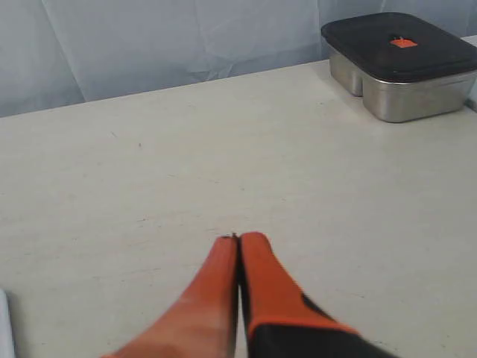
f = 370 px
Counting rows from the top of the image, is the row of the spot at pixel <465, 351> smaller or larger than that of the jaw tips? larger
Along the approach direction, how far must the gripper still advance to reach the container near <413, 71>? 35.2 cm
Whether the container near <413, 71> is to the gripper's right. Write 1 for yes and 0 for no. 1
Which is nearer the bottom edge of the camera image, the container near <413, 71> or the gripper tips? the gripper tips
